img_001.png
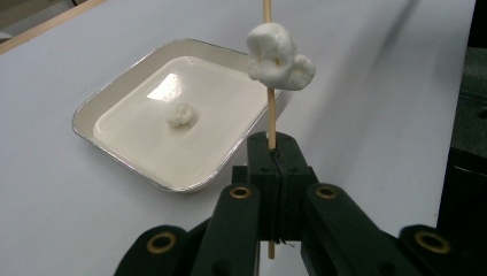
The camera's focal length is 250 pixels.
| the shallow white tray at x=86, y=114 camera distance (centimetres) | 22.3 |
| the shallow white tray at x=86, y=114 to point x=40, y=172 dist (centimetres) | 5.9 |
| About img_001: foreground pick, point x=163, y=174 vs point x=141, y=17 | point x=163, y=174 |
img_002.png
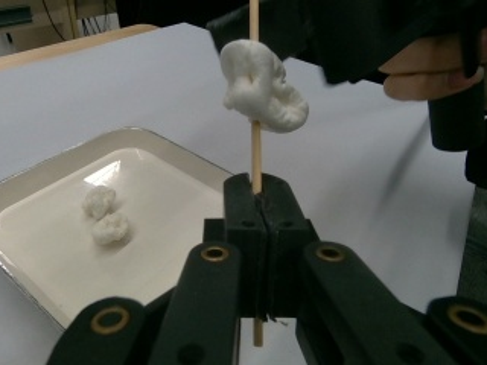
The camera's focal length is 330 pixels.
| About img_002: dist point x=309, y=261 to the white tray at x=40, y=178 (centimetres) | 23.3 |
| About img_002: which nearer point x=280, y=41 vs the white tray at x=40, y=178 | point x=280, y=41 |
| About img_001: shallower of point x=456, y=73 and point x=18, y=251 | point x=18, y=251 |
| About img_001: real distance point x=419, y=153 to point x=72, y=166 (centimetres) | 27.0 |
